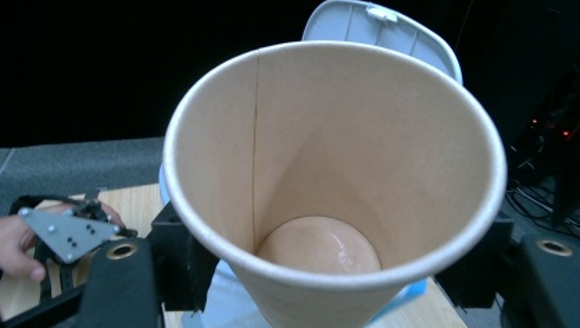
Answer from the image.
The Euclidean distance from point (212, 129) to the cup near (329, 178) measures 2.6 inches.
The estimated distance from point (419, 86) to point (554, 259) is 1.9 inches.
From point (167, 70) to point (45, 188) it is 31.4 inches.
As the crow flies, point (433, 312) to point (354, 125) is 17.4 inches.
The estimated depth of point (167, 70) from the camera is 52.7 inches.
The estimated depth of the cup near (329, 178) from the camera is 5.2 inches.
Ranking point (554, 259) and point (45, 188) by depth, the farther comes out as point (45, 188).
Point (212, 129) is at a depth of 3.2 inches.
